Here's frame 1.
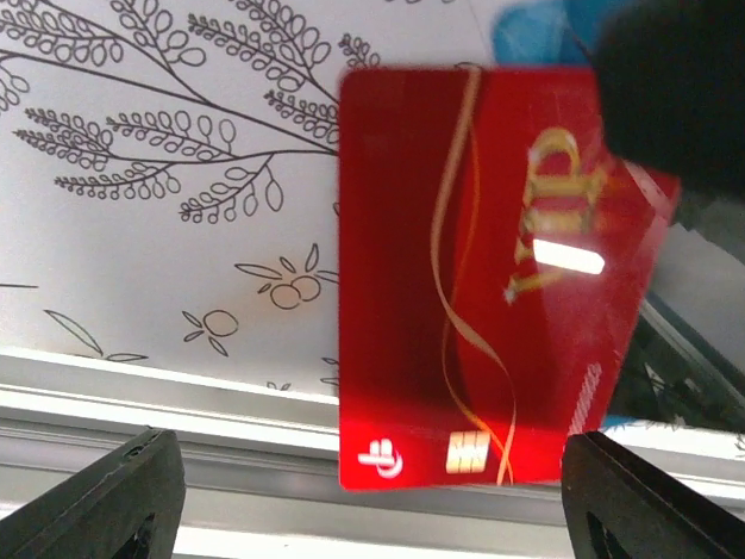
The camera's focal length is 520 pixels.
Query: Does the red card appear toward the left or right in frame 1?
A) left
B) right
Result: B
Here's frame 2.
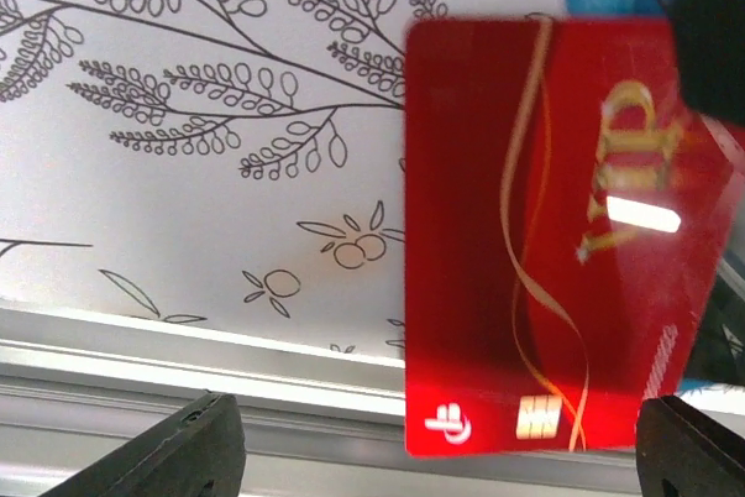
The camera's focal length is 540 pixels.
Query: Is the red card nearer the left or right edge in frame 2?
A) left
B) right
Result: B
